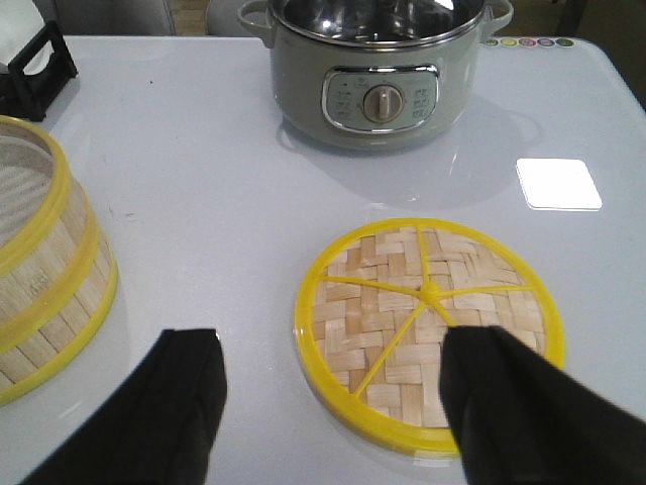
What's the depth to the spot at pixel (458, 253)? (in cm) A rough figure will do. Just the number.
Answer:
45
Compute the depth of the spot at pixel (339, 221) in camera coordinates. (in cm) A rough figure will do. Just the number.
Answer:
52
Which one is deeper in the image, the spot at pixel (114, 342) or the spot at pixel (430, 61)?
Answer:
spot at pixel (430, 61)
